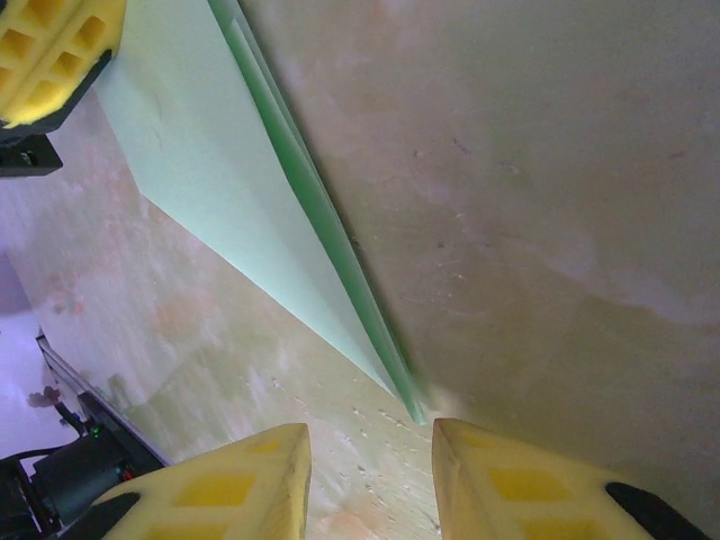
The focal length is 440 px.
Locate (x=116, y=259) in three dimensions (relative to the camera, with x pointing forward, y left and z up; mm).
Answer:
(227, 129, 6)

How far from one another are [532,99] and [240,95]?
7.3cm

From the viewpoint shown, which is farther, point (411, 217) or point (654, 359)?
point (411, 217)

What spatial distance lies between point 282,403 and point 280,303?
4.4 cm

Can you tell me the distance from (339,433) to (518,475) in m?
0.07

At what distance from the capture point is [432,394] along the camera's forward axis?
10.0 cm

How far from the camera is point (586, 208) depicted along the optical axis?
0.06 metres

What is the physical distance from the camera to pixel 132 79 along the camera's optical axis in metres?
0.14

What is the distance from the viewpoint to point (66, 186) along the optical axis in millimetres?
241

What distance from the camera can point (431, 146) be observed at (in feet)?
0.25

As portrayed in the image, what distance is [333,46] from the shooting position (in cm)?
8.3

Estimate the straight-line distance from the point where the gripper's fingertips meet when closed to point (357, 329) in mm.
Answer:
27

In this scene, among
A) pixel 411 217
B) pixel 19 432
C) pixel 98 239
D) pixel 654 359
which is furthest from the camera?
pixel 19 432

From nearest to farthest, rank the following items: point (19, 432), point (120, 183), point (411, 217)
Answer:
point (411, 217), point (120, 183), point (19, 432)

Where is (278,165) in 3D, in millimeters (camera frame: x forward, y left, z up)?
(107, 21, 26)

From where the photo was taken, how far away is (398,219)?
0.289 ft

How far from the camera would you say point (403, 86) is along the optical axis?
0.08m

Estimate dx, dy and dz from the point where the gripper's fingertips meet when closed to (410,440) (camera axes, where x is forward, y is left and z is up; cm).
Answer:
(1.9, -1.0, -0.7)

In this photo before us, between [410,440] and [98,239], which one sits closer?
[410,440]

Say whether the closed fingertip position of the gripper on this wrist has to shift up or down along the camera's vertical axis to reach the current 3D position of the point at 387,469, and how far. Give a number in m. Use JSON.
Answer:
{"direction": "down", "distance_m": 0.020}

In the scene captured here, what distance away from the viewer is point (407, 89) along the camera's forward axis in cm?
7.6

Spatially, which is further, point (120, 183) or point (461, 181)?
point (120, 183)

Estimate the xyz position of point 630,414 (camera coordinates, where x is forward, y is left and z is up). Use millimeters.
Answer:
(70, -43, -23)

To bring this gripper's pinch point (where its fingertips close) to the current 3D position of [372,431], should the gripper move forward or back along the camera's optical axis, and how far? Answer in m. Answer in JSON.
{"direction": "forward", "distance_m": 0.028}

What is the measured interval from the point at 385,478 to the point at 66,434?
0.74 m

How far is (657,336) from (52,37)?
152mm
